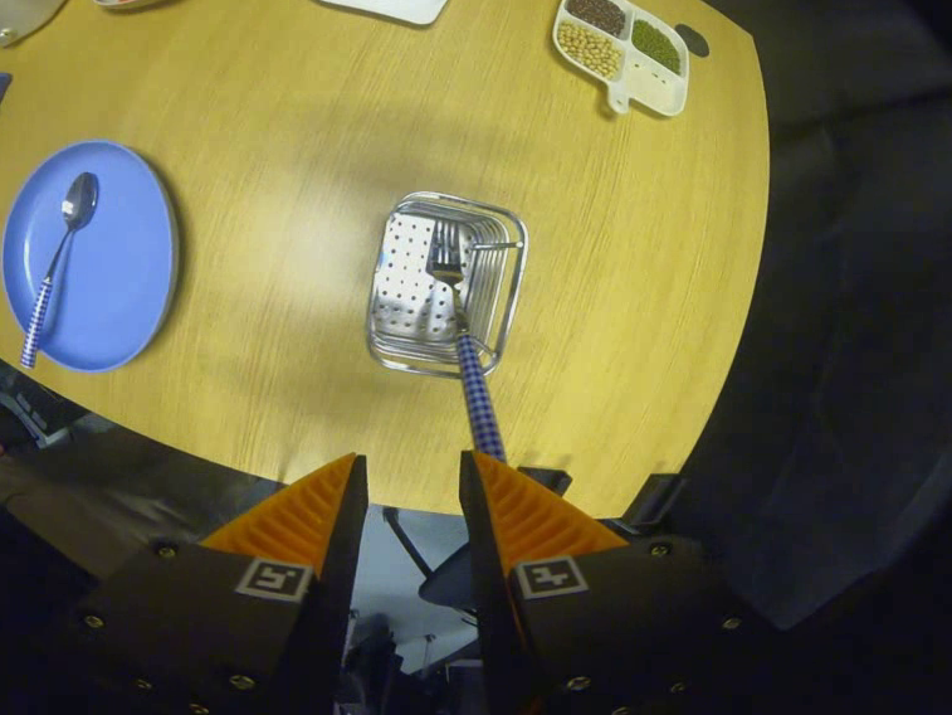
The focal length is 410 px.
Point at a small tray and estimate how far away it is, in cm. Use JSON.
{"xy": [413, 334], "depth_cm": 31.1}
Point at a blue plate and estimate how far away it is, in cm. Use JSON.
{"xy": [116, 267], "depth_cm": 27.5}
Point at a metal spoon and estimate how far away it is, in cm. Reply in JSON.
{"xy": [83, 191], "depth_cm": 25.0}
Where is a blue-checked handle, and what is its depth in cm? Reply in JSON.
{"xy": [479, 405], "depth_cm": 17.9}
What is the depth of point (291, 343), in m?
0.304
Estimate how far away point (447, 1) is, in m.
0.288
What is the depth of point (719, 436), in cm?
36.2
